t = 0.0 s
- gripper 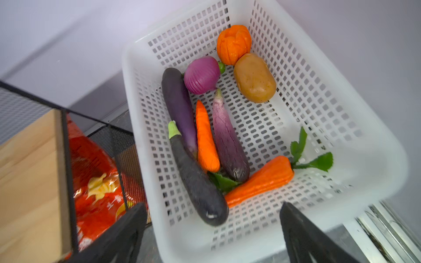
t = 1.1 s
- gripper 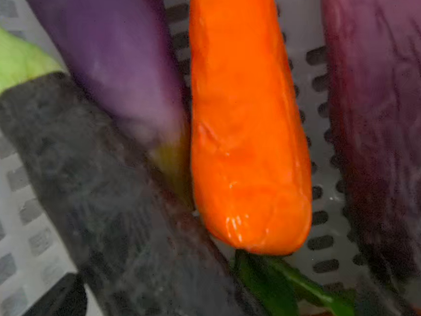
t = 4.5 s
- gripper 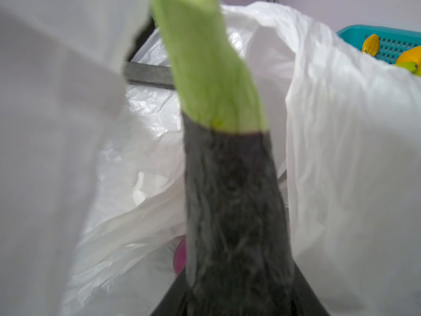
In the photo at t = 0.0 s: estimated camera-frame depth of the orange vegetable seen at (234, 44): 27 centimetres
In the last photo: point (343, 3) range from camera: 43 centimetres
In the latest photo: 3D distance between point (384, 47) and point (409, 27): 5 centimetres
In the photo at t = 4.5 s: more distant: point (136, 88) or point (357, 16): point (357, 16)
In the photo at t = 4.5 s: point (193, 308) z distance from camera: 6 centimetres
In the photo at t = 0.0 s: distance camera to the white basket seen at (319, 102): 20 centimetres
